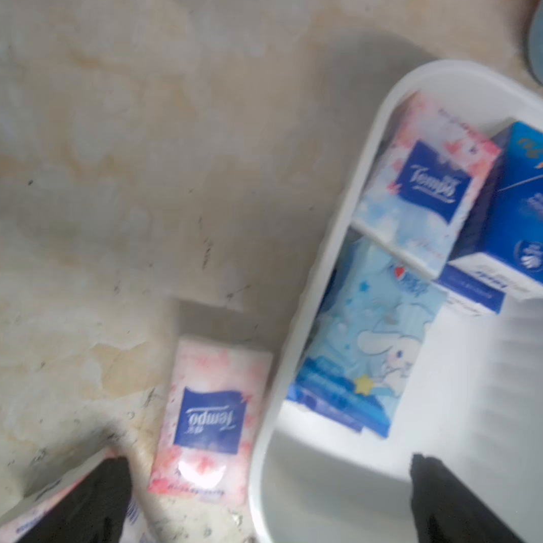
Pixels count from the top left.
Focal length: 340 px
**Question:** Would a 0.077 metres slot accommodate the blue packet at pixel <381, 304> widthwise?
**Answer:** yes

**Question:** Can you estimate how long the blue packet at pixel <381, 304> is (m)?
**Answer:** around 0.071 metres

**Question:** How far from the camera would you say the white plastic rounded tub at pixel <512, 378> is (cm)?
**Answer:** Roughly 21.9 centimetres from the viewpoint.

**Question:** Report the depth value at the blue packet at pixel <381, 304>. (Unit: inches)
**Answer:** Around 6.1 inches.

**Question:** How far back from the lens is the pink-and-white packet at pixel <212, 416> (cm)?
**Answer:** I'd estimate 17.4 centimetres.

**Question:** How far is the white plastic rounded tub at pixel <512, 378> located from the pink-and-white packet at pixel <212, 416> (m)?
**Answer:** That's roughly 0.191 metres.

